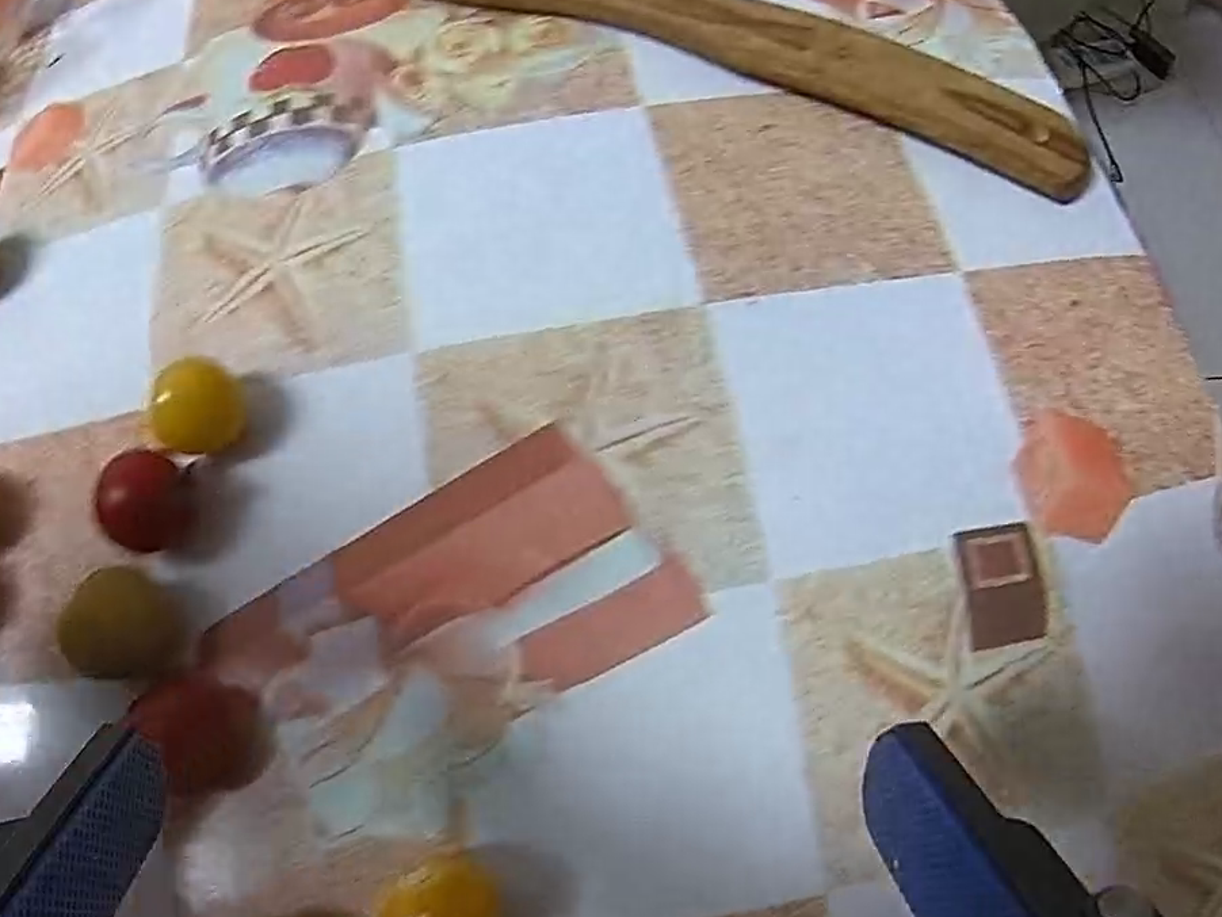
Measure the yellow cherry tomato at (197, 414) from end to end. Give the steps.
Actual size ≈ 2.1 cm
Edges: (197, 356), (197, 454)
Apparent size = 454 - 356 = 98 px
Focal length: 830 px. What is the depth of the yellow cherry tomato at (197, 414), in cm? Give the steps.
Depth = focal length × actual size / apparent size = 830 × 2.1 / 98 = 17.8 cm
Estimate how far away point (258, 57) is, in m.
0.225
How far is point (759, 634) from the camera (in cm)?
15.8
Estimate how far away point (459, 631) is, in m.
0.165
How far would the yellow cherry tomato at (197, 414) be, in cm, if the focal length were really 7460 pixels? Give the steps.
Depth = focal length × actual size / apparent size = 7460 × 2.1 / 98 = 159.9 cm
